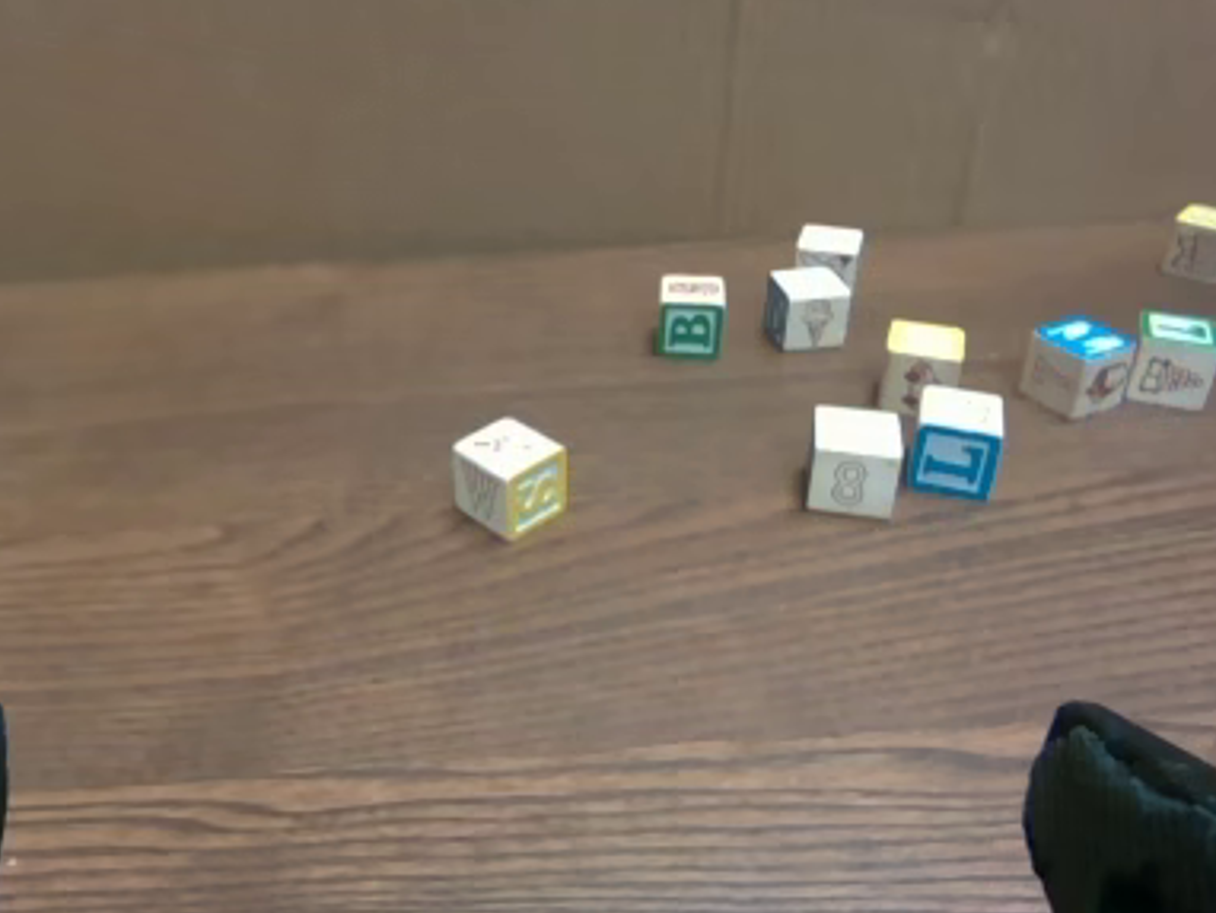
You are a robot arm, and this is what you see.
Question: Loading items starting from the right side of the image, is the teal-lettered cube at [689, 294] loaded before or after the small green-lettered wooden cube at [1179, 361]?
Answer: after

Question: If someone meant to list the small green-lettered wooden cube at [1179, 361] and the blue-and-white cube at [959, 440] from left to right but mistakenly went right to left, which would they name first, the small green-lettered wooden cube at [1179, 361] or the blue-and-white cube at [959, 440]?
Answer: the small green-lettered wooden cube

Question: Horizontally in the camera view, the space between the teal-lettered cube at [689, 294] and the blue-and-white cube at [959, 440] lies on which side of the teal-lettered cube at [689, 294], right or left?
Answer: right

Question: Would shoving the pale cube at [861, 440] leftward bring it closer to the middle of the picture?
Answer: yes

